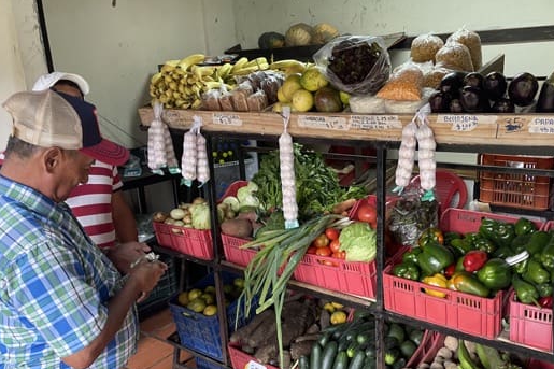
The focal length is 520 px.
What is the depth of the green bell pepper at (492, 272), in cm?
199.2
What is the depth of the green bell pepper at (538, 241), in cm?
205.2
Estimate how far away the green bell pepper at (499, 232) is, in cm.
236.8
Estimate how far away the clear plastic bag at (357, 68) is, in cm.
212.9
